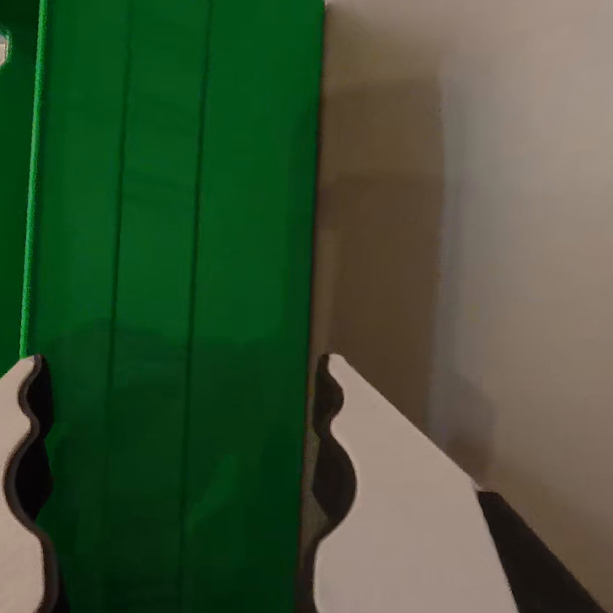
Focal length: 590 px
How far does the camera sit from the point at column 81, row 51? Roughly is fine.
Around 16cm.
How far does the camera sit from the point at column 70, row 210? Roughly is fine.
Around 15cm.
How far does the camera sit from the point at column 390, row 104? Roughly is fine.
Around 20cm.
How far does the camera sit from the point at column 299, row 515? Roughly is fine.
Around 19cm.
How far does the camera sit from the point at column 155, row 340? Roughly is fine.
Around 16cm.
